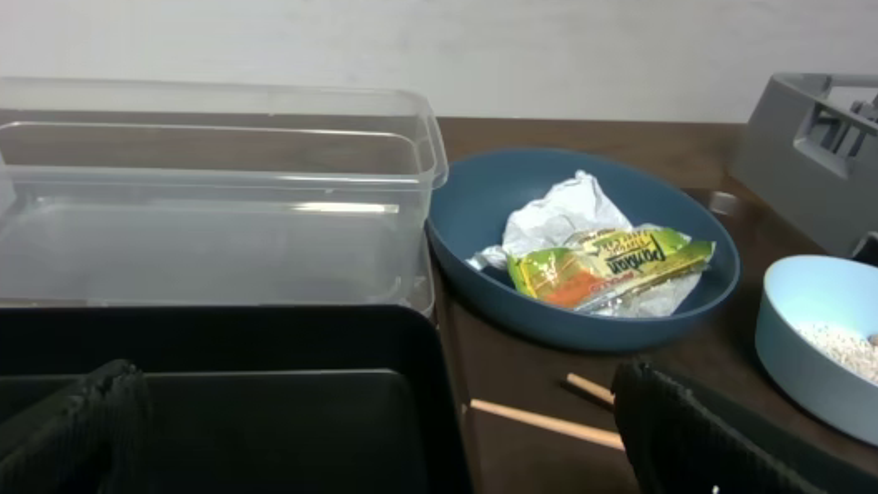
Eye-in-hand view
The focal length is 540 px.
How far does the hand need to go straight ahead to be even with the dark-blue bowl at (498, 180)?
~333 millimetres
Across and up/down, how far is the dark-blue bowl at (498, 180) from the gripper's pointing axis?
right: 98 millimetres; down: 111 millimetres
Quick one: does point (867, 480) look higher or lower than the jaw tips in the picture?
lower
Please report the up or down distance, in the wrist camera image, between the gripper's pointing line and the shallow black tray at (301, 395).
down: 151 millimetres
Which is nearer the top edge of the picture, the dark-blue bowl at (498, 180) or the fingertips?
the dark-blue bowl at (498, 180)
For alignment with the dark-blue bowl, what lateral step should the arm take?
right: 98 millimetres
